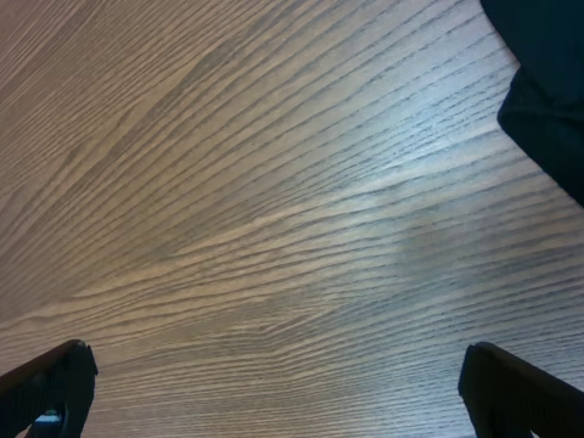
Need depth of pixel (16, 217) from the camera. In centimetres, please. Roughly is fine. About 39 centimetres
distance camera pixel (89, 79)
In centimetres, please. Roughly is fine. About 32 centimetres
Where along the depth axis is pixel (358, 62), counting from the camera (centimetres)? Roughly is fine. About 23 centimetres
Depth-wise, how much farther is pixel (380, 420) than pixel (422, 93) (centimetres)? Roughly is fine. About 4 centimetres
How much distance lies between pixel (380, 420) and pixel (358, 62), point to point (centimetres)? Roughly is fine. About 22 centimetres
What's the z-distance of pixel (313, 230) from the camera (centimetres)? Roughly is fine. About 26 centimetres
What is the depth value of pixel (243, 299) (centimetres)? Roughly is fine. About 29 centimetres
